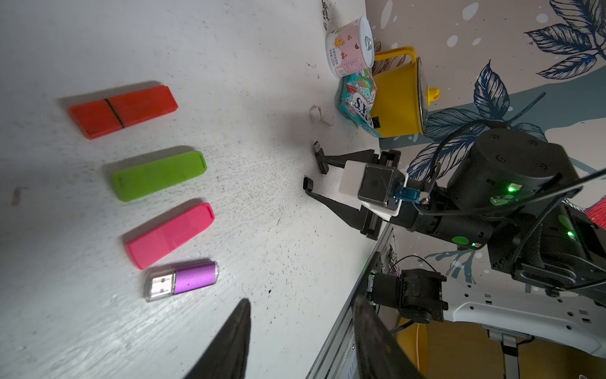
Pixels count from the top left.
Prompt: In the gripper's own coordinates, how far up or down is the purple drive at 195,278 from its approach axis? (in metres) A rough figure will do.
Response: It's 0.04 m down in the gripper's frame.

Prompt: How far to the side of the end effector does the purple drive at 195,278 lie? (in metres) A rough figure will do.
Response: Close to 0.08 m to the left.

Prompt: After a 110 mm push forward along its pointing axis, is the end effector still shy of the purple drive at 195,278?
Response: no

